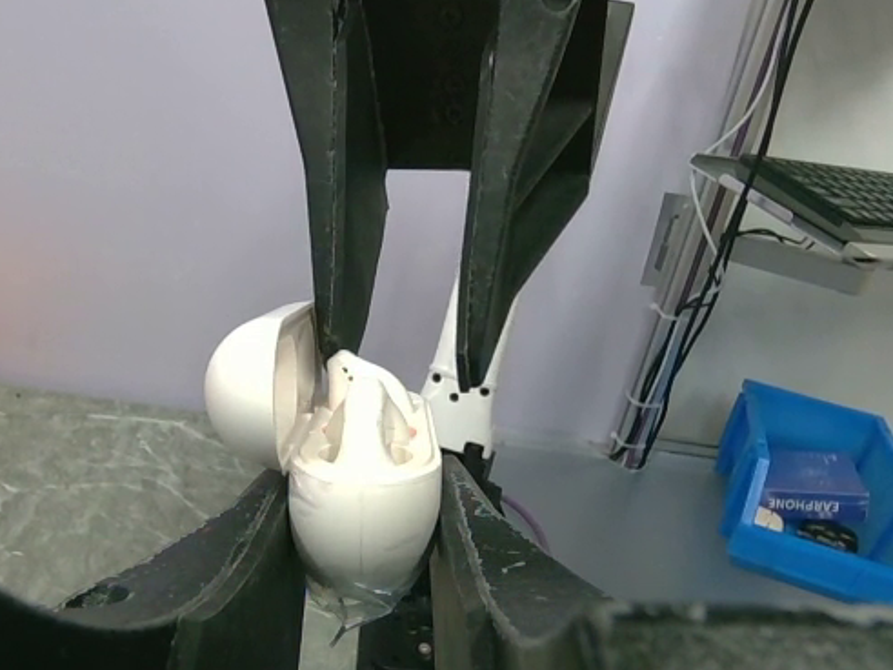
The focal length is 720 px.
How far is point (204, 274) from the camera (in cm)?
77.8
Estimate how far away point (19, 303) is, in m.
0.794
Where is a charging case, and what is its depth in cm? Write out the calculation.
Location: (355, 443)
Edges: (257, 319), (419, 564)
Size in the image = √((419 - 257)² + (564 - 319)²) = 294 px
Physical size ≈ 4.9 cm
Depth = focal length · physical size / size in the image = 720 · 4.9 / 294 = 12.0 cm
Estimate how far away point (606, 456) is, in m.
0.844
